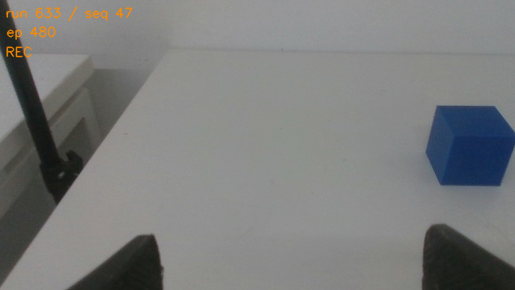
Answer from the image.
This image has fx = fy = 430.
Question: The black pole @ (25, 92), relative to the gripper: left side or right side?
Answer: left

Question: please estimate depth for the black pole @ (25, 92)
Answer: 41.3 centimetres

